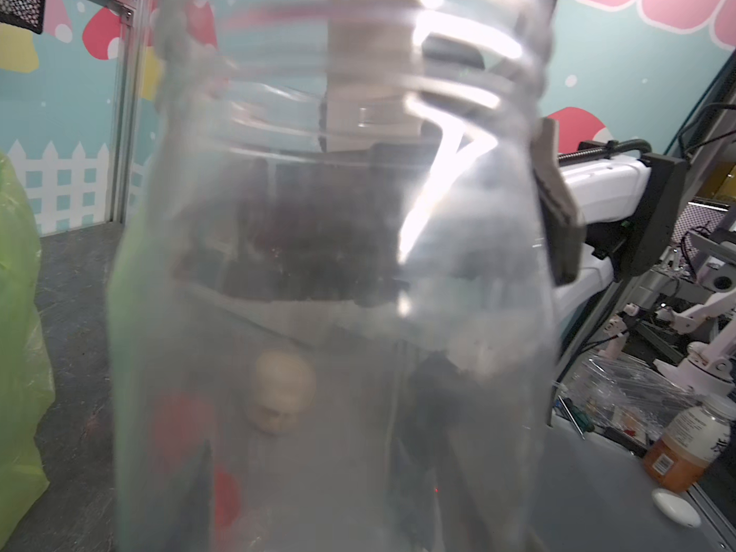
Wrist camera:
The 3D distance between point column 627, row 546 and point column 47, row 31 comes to 113 cm.
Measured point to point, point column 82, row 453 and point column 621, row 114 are 88 cm apart.
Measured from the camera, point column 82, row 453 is 31 cm away.
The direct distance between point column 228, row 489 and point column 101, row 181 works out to 89 cm.
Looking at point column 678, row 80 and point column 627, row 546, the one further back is point column 678, row 80.
